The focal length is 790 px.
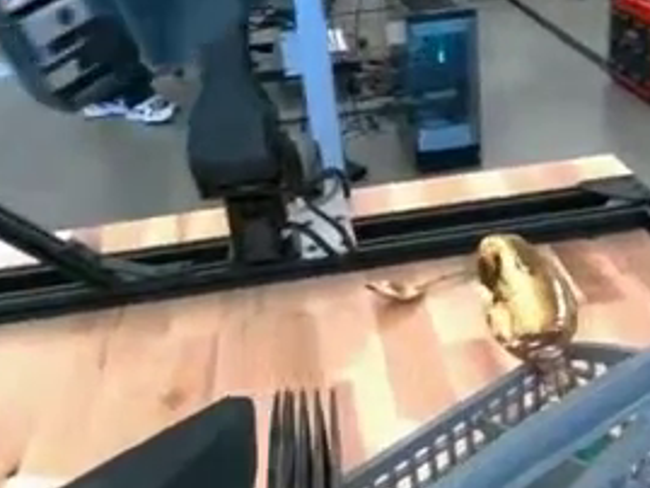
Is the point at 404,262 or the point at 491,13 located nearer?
the point at 404,262

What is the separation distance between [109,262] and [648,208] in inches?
19.67

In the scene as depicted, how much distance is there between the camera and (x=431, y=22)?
2540 mm

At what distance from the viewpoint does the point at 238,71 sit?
64.2 cm

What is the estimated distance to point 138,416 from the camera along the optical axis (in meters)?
0.578

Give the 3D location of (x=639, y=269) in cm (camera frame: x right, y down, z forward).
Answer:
(27.6, 2.2, 65.8)

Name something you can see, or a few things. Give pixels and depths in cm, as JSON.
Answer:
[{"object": "gold spoon", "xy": [525, 293], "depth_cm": 37.5}]

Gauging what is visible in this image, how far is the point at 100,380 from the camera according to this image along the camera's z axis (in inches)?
24.64

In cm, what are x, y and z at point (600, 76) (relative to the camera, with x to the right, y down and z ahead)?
(123.4, -74.9, 342.6)

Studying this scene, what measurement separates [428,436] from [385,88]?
2.973 m

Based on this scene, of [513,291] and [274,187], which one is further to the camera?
[274,187]

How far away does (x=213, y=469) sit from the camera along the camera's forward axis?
8.8 cm

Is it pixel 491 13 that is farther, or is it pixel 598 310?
pixel 491 13

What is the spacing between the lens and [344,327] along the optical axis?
0.643 metres

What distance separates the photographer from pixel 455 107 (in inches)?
105.35

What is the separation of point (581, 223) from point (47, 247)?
1.573ft

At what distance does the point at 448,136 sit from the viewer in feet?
8.869

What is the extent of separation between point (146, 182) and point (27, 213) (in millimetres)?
403
